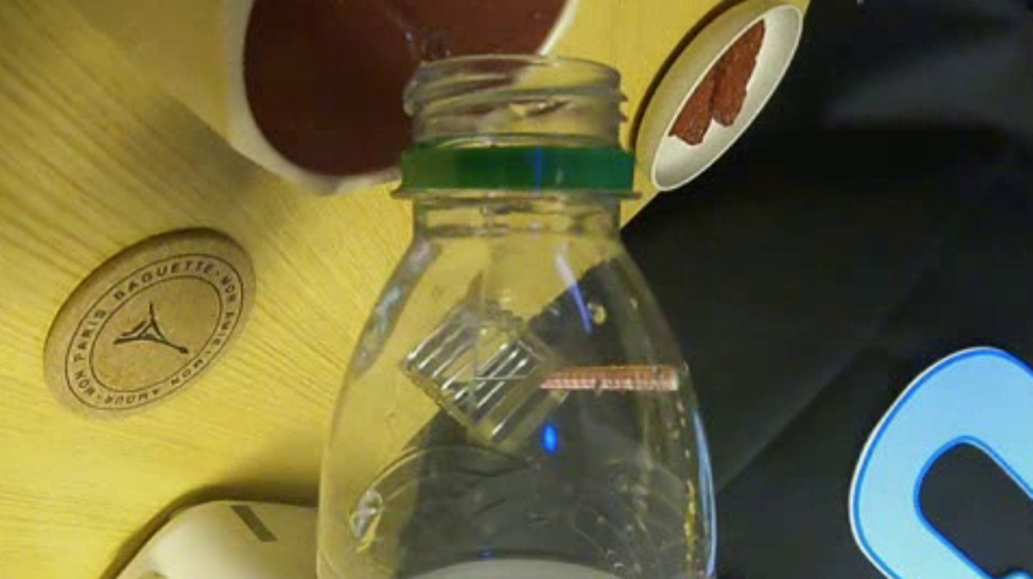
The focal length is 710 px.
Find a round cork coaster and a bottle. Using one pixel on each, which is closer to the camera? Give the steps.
Round cork coaster: at (152, 315), depth ≈ 24.7 cm
Bottle: at (519, 515), depth ≈ 8.8 cm
Comparison: 8.8 < 24.7
Closer to the camera: bottle
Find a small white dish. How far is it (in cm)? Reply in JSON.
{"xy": [665, 146], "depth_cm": 54.9}
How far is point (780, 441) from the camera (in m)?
0.650
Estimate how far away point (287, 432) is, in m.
0.403
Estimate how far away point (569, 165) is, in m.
0.084
